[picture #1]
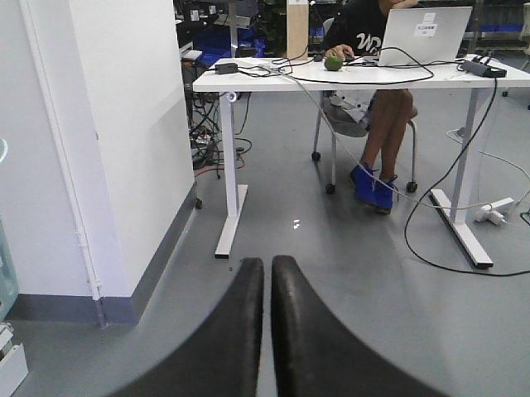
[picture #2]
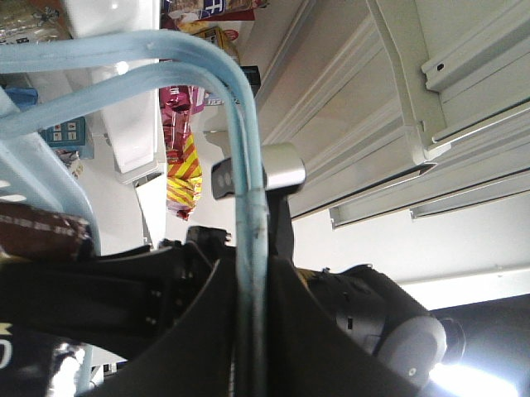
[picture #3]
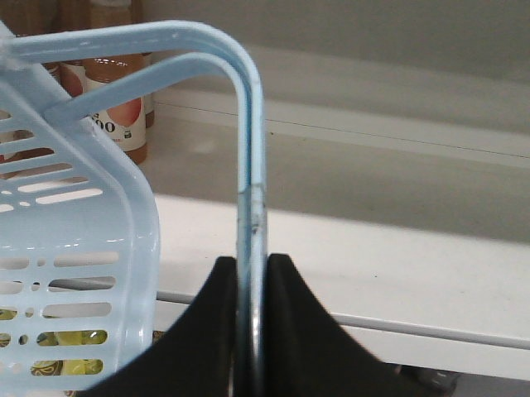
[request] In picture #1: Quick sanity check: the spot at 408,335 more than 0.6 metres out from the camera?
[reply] Yes
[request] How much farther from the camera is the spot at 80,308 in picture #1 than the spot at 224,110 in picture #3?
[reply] 0.81 metres
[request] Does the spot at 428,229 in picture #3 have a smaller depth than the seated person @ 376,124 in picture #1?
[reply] Yes
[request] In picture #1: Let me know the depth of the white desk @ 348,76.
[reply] 1.52 metres
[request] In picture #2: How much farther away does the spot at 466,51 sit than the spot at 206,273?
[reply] 0.16 metres
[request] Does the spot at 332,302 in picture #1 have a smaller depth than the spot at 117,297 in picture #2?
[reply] No
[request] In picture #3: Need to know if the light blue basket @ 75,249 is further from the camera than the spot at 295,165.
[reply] No
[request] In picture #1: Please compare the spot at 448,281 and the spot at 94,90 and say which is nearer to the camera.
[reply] The spot at 94,90
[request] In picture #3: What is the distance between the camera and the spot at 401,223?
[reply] 0.45 metres
